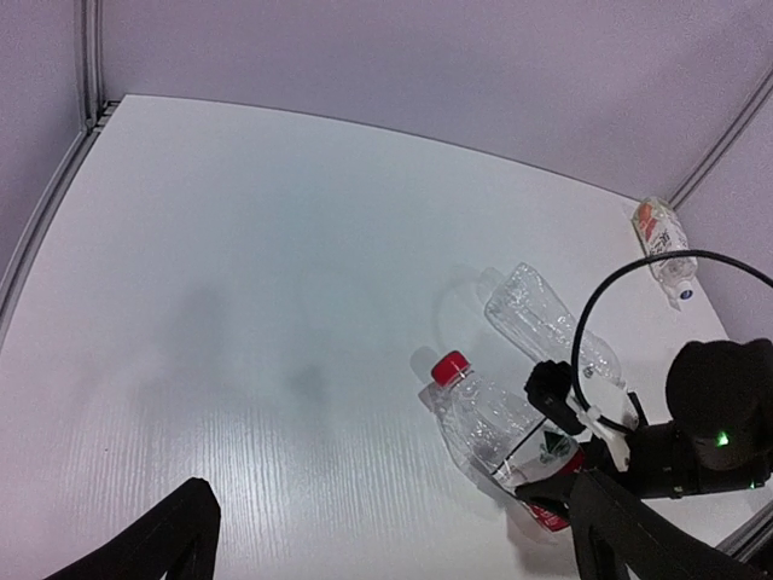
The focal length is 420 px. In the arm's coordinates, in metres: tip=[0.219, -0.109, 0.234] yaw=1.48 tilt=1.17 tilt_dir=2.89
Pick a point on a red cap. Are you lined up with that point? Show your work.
Red cap: at (449, 366)
Going straight down, the gripper lands at: (272, 541)
Offset right in the picture ≈ 0.136 m
Offset up in the picture ≈ 0.154 m
Picture right, in the arm's axes = (cos(yaw), sin(yaw)) = (cos(1.48), sin(1.48)) = (0.091, 0.996)
Picture up, in the arm's axes = (-sin(yaw), cos(yaw)) = (-0.996, 0.091)
Move = offset right × picture right + offset up × picture up = 0.136 × (0.091, 0.996) + 0.154 × (-0.996, 0.091) = (-0.141, 0.149) m
Goal = tip + move = (0.219, -0.109) + (-0.141, 0.149) = (0.078, 0.040) m
Length of the move = √((-0.141)² + 0.149²) = 0.205 m
Lined up (within 0.02 m)? 0.205 ≥ 0.02, so no
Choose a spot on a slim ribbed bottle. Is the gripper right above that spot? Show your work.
Slim ribbed bottle: at (546, 322)
Going straight down, the gripper lands at: (272, 541)
Offset right in the picture ≈ 0.266 m
Offset up in the picture ≈ 0.228 m
Picture right, in the arm's axes = (cos(yaw), sin(yaw)) = (cos(1.48), sin(1.48)) = (0.091, 0.996)
Picture up, in the arm's axes = (-sin(yaw), cos(yaw)) = (-0.996, 0.091)
Move = offset right × picture right + offset up × picture up = 0.266 × (0.091, 0.996) + 0.228 × (-0.996, 0.091) = (-0.203, 0.286) m
Goal = tip + move = (0.219, -0.109) + (-0.203, 0.286) = (0.016, 0.177) m
Length of the move = √((-0.203)² + 0.286²) = 0.351 m
Lined up (within 0.02 m)? 0.351 ≥ 0.02, so no
